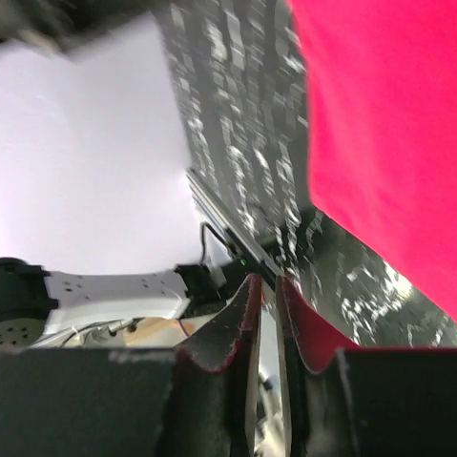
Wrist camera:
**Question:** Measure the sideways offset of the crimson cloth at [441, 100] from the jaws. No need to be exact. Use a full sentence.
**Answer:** The left-right offset of the crimson cloth with respect to the end effector is 3 inches right.

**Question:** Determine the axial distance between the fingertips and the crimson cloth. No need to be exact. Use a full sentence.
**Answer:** To be level with the crimson cloth, the gripper must still advance 3 inches.

